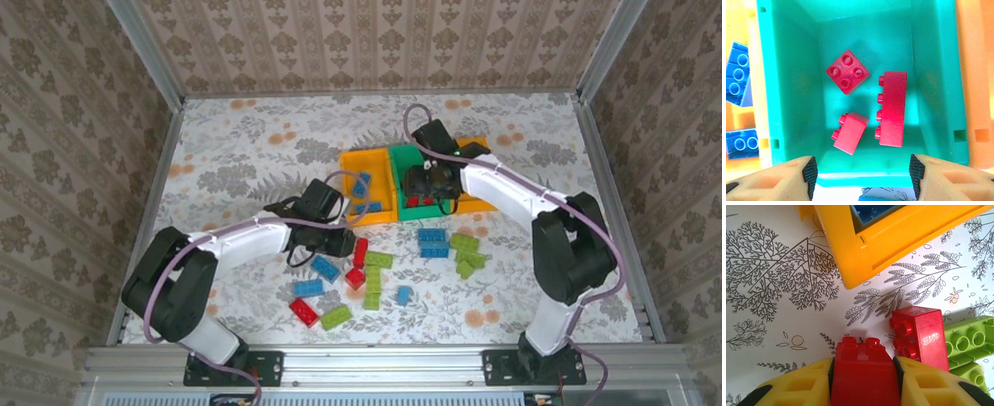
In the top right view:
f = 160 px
my fingertips and the green plastic bin near (x=788, y=83), less than 10 cm apart? Answer yes or no.
yes

